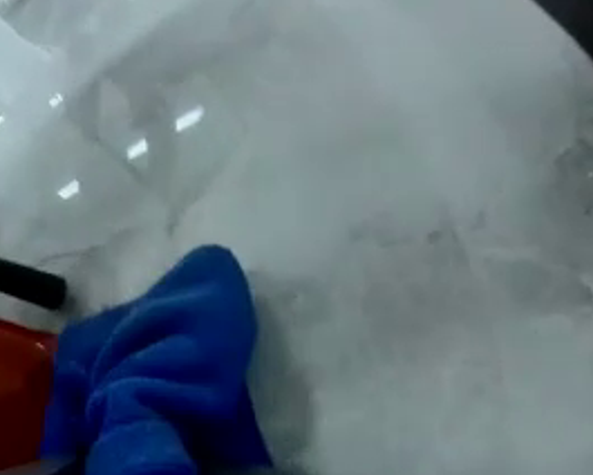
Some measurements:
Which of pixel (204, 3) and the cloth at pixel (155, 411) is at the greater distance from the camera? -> Pixel (204, 3) is further.
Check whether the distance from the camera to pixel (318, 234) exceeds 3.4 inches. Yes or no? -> yes
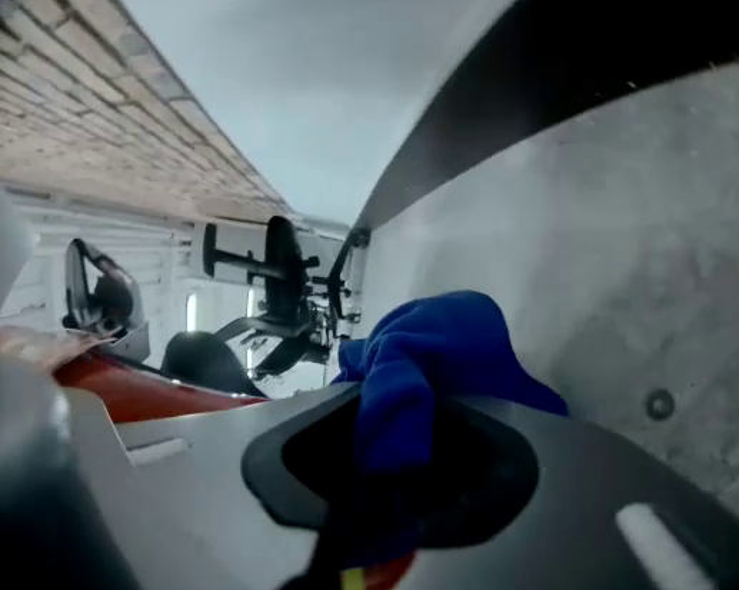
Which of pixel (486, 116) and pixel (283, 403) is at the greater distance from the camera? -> Pixel (486, 116) is further.
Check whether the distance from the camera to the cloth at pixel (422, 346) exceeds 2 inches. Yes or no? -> yes
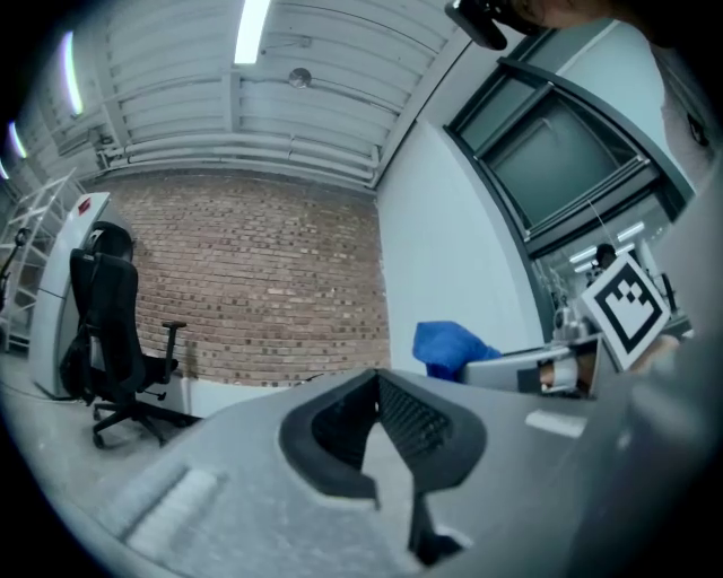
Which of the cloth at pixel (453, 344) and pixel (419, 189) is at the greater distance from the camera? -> Pixel (419, 189) is further.
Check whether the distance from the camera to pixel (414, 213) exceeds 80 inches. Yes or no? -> no
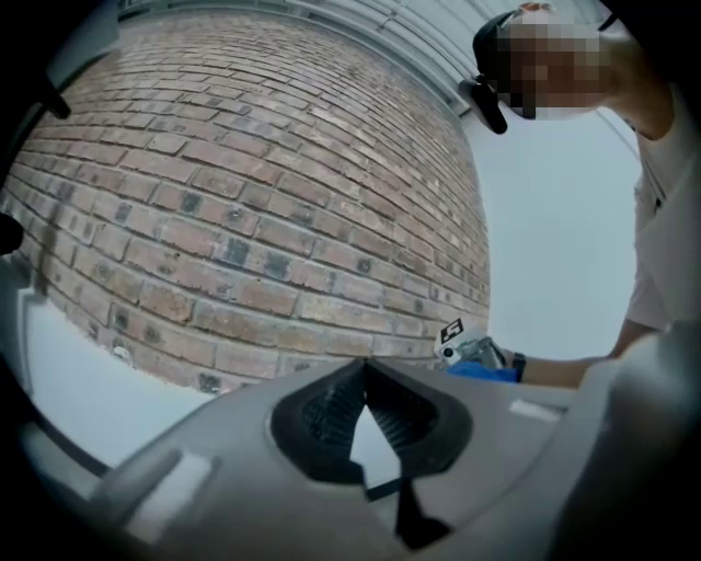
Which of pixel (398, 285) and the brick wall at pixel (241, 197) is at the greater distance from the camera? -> Pixel (398, 285) is further.
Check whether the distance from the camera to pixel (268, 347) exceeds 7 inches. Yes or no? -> yes
